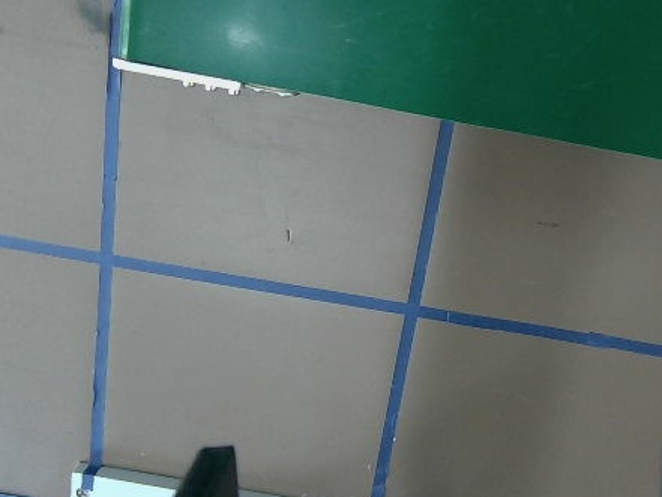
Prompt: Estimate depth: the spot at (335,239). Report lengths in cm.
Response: 52.7 centimetres

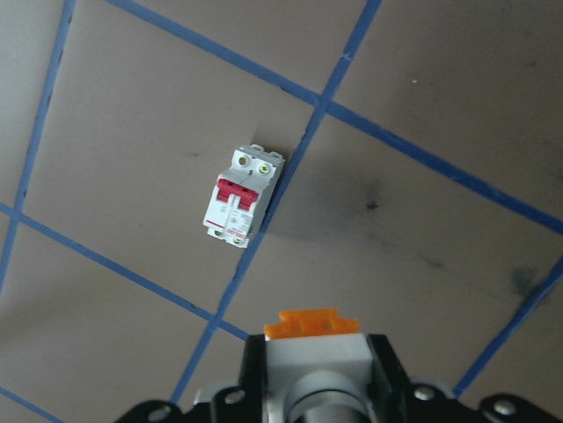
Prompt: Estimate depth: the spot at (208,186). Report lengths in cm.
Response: 37.2 centimetres

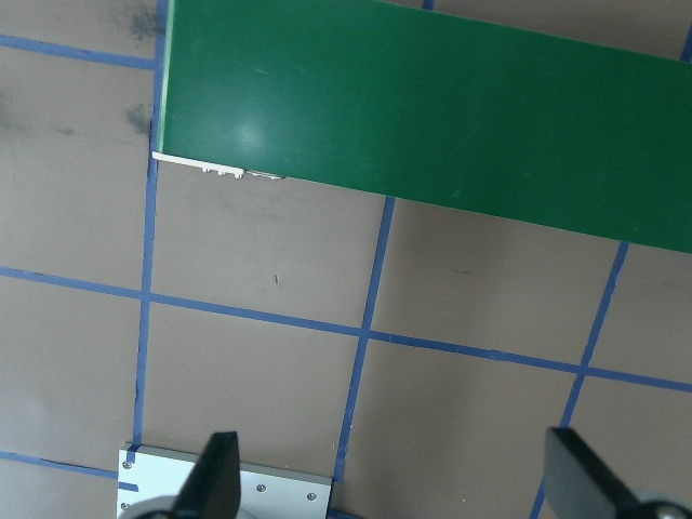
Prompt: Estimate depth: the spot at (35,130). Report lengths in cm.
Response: 49.8 centimetres

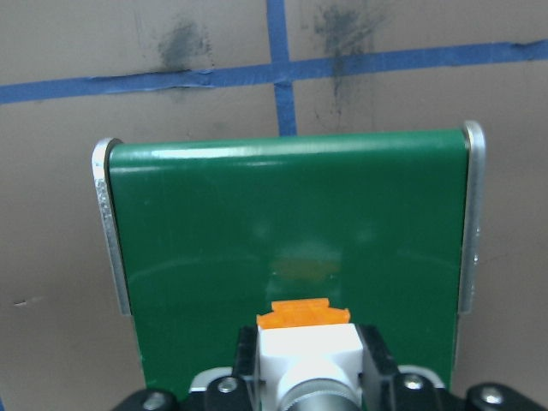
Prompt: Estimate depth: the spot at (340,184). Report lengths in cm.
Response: 16.5 centimetres

